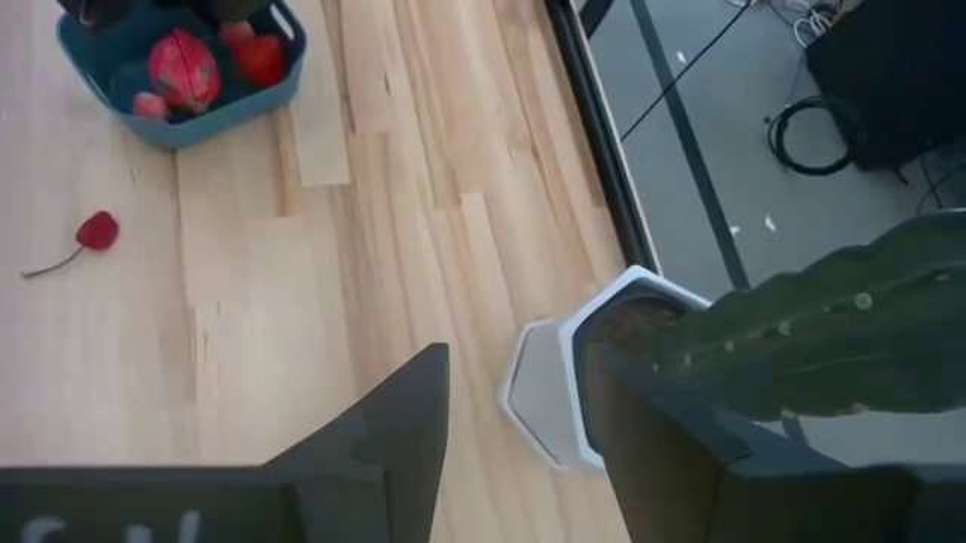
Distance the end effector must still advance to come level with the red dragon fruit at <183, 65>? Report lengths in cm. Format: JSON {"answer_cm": 30.7}
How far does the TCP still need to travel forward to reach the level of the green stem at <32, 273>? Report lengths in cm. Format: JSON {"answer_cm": 22.3}
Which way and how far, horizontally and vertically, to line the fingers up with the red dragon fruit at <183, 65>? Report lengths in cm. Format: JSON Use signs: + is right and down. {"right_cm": -23.7, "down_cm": -7.5}
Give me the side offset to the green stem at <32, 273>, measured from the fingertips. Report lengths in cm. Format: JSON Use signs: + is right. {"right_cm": -32.5}
